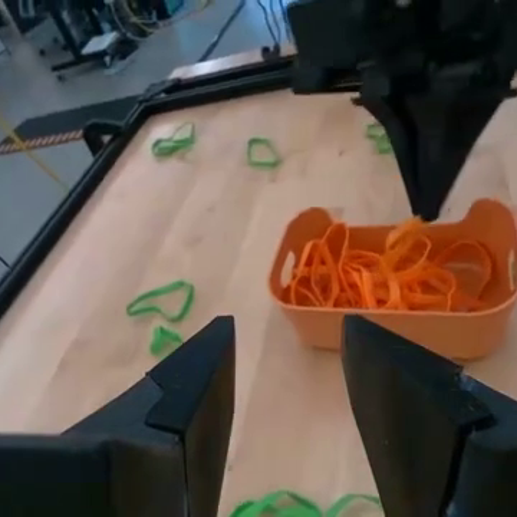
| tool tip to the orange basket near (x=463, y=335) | 192 millimeters |
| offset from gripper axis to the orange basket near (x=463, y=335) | right by 113 millimeters, then down by 73 millimeters |
